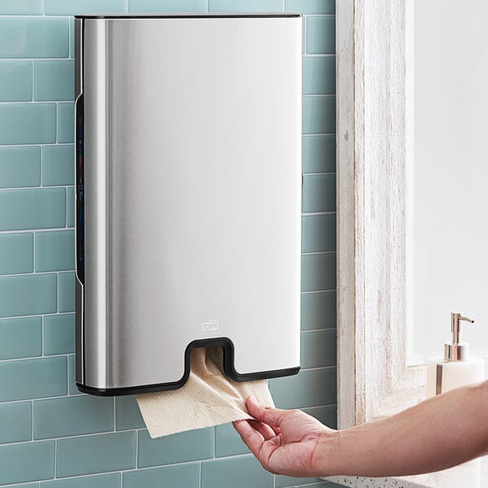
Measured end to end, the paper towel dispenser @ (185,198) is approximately 44cm.
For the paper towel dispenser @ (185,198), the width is 26cm.
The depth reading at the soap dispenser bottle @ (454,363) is 161cm.
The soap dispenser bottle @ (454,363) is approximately 7cm in width.
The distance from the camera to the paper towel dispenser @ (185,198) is 148cm.
